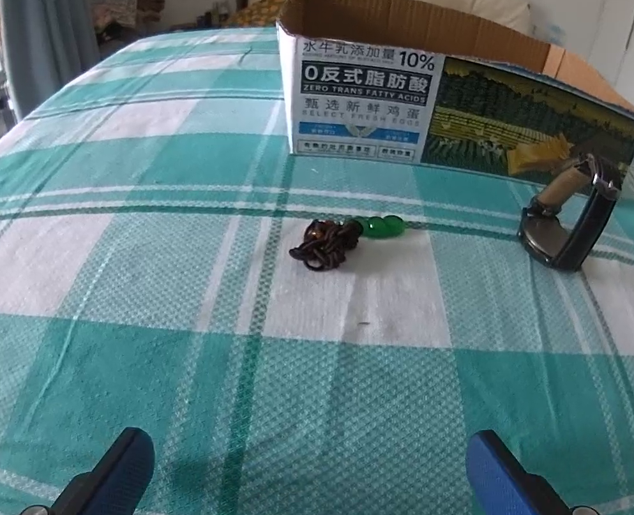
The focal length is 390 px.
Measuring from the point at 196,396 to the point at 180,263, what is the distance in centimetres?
6.9

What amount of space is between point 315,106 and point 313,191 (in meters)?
0.056

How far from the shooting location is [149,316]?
15.0 cm

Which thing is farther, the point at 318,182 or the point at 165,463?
the point at 318,182

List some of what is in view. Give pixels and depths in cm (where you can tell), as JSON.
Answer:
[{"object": "teal checked cloth", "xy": [195, 347], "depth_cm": 14.0}, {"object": "open cardboard box", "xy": [439, 98], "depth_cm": 22.3}, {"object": "watch", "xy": [564, 226]}, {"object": "dark beaded bracelet", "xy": [324, 245]}]

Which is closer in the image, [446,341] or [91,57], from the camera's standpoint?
[446,341]

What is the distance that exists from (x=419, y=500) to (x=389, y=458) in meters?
0.017

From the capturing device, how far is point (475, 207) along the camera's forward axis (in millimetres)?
227

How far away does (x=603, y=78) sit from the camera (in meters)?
0.279

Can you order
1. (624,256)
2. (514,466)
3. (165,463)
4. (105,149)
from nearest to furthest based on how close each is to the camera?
(514,466)
(165,463)
(624,256)
(105,149)

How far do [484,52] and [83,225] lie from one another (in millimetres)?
413

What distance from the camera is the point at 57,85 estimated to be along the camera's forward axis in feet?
4.311

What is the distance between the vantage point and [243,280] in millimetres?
167

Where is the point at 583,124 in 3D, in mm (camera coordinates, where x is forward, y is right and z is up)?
(222, 186, 102)

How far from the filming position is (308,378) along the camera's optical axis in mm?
133

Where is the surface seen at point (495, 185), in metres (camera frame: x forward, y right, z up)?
(0.253, 0.123, 0.054)

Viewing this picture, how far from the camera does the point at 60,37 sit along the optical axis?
4.021 ft

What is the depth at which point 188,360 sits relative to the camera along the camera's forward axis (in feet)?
0.445
